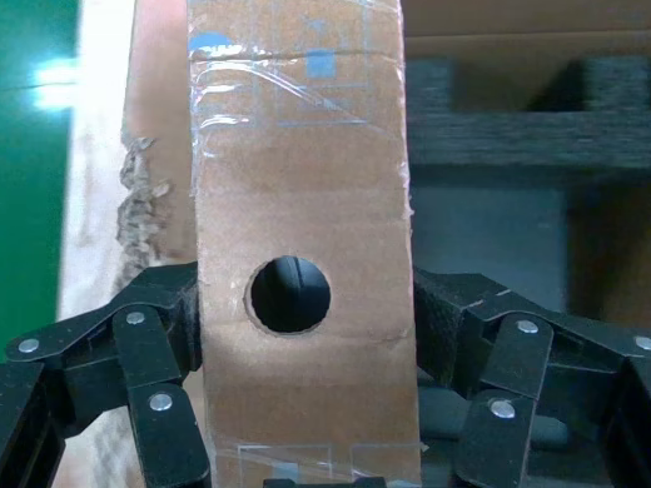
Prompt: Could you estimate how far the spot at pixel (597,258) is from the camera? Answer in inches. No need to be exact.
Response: Its depth is about 19 inches.

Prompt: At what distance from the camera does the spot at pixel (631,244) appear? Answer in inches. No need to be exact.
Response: It's roughly 18 inches from the lens.

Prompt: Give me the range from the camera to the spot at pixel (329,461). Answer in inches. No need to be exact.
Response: 5 inches from the camera.

